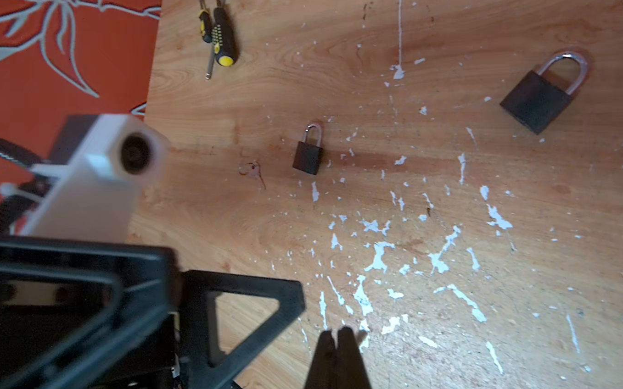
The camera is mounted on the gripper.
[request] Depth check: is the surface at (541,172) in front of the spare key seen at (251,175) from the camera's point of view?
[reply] Yes
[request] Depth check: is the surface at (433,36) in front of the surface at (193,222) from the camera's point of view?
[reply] Yes
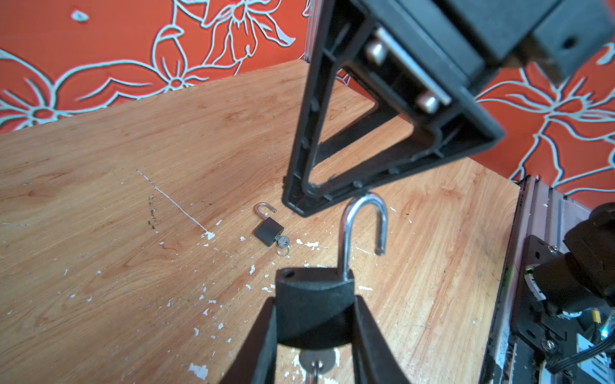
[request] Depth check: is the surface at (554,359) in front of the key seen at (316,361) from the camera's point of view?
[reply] No
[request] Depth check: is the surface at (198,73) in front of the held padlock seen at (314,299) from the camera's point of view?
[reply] No
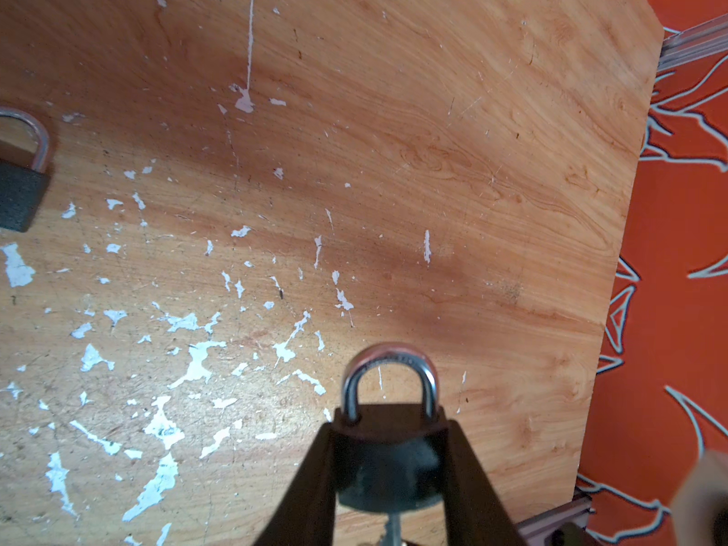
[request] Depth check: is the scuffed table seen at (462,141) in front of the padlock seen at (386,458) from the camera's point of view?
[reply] No
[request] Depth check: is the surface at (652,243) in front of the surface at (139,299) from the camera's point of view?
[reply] No
